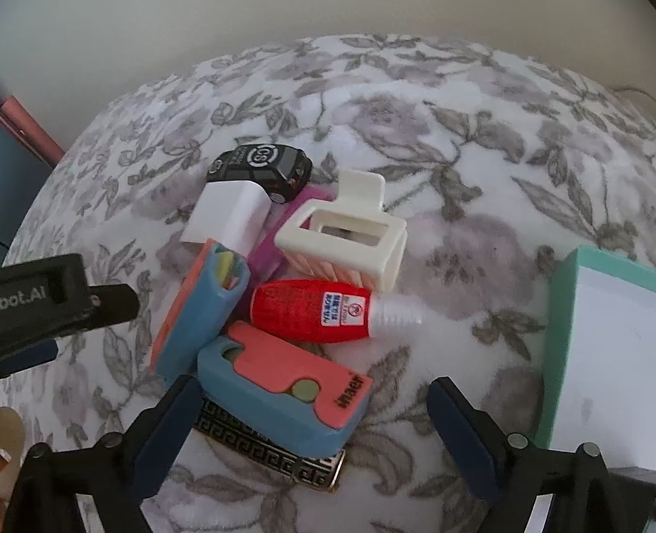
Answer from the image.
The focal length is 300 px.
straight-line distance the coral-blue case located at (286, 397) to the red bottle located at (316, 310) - 3.9 cm.
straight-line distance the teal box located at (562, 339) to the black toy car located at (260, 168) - 17.1 cm.
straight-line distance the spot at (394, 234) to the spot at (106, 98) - 88.7 cm.
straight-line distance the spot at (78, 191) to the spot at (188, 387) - 40.2 cm.
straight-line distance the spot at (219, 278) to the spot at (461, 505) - 14.2 cm.
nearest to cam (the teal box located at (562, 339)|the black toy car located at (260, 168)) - The teal box.
